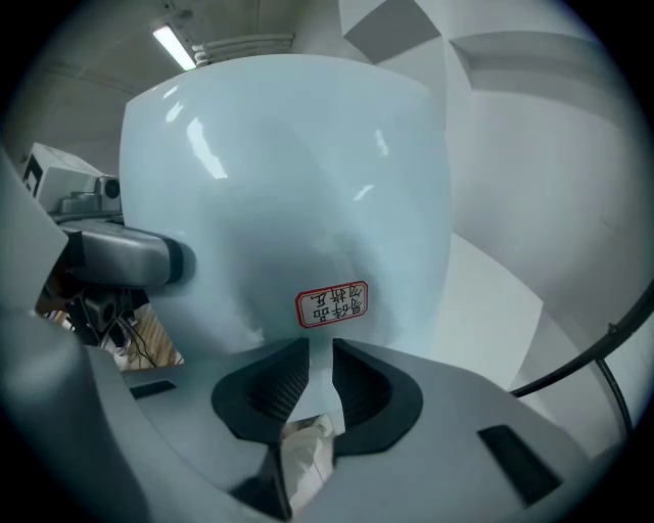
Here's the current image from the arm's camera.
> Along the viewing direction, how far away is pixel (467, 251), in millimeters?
Its depth is about 396 mm.
